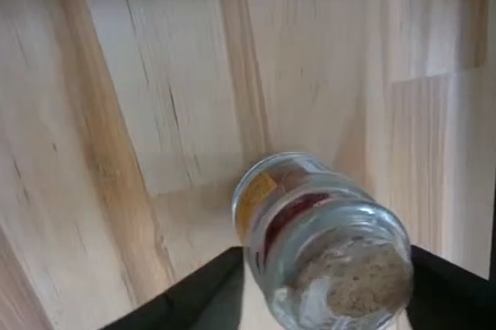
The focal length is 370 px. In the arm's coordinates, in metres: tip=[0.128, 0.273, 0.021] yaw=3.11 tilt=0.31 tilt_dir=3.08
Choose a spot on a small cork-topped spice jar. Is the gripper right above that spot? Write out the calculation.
Small cork-topped spice jar: at (325, 239)
Spot straight below the gripper: (323, 260)
Error right in the picture ≈ -0.009 m
Error up in the picture ≈ 0.019 m
Picture right, in the arm's axes = (cos(yaw), sin(yaw)) = (cos(3.11), sin(3.11)) = (-1.000, 0.032)
Picture up, in the arm's axes = (-sin(yaw), cos(yaw)) = (-0.032, -1.000)
Move = error right · picture right + error up · picture up = -0.009 · (-1.000, 0.032) + 0.019 · (-0.032, -1.000) = (0.008, -0.019) m
Target = tip + move = (0.128, 0.273) + (0.008, -0.019) = (0.136, 0.254) m
Length of the move = √(0.008² + (-0.019)²) = 0.021 m
Lined up (within 0.02 m)? 0.021 ≥ 0.02, so no
